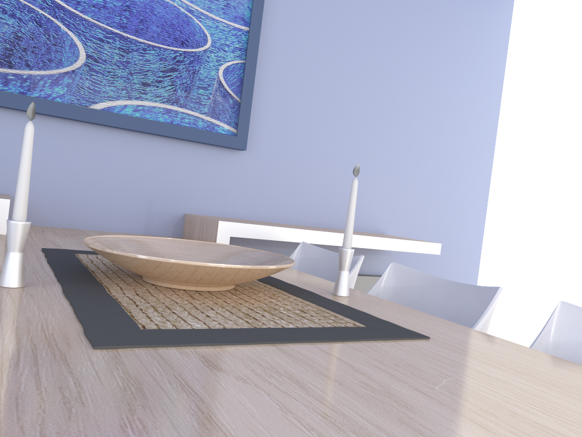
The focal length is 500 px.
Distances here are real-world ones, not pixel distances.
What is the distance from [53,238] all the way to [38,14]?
0.96 metres

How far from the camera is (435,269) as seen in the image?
3374 millimetres

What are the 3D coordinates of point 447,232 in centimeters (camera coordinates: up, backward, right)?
(-9, -340, 106)

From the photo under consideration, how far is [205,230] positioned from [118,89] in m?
0.74

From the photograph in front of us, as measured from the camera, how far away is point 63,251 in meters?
1.47

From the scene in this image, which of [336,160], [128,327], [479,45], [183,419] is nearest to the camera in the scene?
[183,419]

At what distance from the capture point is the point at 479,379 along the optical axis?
718 millimetres

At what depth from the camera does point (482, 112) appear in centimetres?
348

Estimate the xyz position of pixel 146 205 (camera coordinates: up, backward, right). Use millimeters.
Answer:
(61, -2410, -692)

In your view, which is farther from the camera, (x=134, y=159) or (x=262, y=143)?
(x=262, y=143)

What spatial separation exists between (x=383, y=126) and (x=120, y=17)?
1.59 meters

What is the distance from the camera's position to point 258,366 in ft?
2.15

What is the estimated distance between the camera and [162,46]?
2322mm

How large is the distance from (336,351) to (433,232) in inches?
107

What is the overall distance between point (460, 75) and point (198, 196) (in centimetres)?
198

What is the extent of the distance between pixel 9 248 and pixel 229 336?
475 mm

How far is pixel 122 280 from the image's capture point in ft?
3.71

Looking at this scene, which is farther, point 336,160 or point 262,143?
point 336,160

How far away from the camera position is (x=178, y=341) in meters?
0.71

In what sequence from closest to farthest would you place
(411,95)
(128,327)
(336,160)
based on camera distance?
(128,327), (336,160), (411,95)

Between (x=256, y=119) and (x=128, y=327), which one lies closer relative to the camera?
(x=128, y=327)

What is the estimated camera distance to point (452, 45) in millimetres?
3295

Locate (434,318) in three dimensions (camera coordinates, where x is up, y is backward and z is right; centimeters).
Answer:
(-23, -116, 33)
